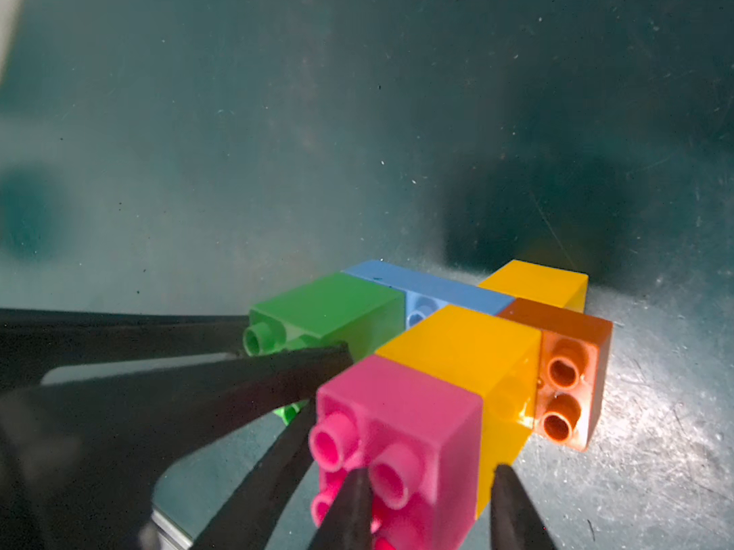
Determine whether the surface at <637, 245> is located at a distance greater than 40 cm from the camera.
Nope.

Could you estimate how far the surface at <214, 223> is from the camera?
It's 28.9 cm away.

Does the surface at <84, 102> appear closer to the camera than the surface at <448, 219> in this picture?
Nope.

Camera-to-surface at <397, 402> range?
About 9.4 cm from the camera.

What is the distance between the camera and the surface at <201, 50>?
Around 26.4 cm.

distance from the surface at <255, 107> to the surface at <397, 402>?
My estimate is 20.1 cm.

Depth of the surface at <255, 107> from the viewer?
It's about 25.0 cm away.

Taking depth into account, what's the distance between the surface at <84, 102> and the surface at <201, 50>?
Around 13.0 cm, point to point.

